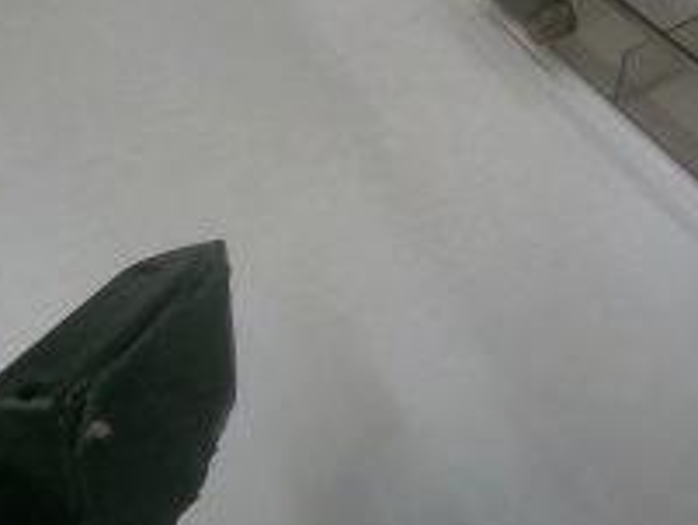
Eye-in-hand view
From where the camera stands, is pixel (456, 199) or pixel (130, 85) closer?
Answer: Pixel (456, 199)
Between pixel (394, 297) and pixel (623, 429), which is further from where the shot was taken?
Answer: Pixel (394, 297)
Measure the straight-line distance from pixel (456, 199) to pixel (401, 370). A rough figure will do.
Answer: 5 cm
